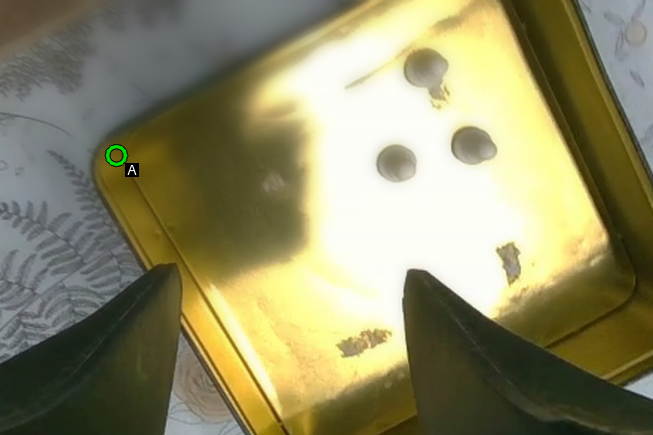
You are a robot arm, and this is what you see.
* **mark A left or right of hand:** left
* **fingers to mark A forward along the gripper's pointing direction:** 7.8 cm
